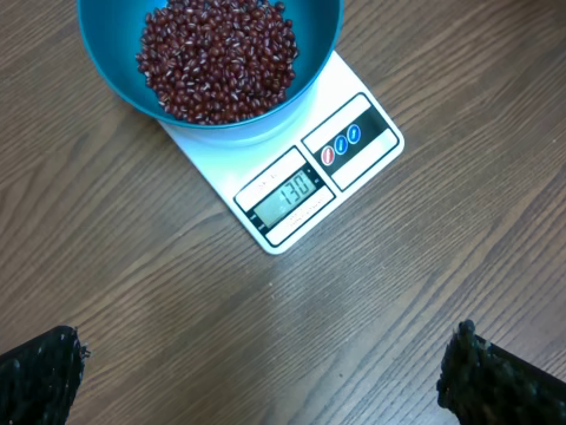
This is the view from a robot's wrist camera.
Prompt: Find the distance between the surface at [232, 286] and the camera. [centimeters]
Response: 32.4 centimeters

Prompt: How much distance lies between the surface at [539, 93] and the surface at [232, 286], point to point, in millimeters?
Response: 328 millimeters

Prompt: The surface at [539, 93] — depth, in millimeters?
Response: 357 millimeters

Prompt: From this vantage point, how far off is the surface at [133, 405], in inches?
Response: 12.2 inches

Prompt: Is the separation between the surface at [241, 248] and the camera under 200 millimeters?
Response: no

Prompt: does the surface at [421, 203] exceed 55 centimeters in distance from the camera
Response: no

